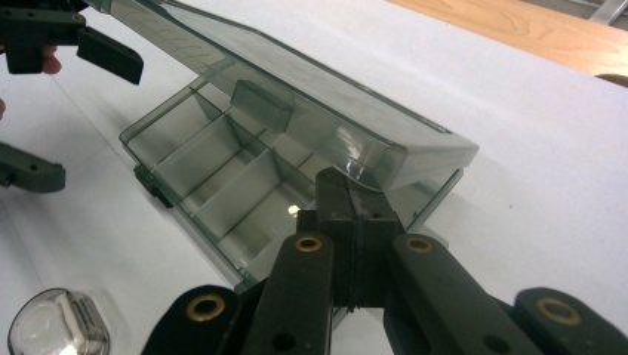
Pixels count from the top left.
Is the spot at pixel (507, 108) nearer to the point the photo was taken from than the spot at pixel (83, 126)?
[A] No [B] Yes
B
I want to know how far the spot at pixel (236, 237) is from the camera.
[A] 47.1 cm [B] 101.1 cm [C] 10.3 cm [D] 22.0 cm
D
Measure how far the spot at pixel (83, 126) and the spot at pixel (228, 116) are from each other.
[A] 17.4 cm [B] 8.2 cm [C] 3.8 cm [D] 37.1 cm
A
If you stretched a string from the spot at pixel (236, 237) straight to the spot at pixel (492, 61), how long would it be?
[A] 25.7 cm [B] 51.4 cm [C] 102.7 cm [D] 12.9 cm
A
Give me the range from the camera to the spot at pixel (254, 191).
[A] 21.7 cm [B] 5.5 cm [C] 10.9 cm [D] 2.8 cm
A
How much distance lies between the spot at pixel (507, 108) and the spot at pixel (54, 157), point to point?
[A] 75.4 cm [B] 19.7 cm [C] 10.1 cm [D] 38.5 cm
D
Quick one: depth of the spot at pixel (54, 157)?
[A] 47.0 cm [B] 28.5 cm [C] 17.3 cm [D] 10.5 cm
B
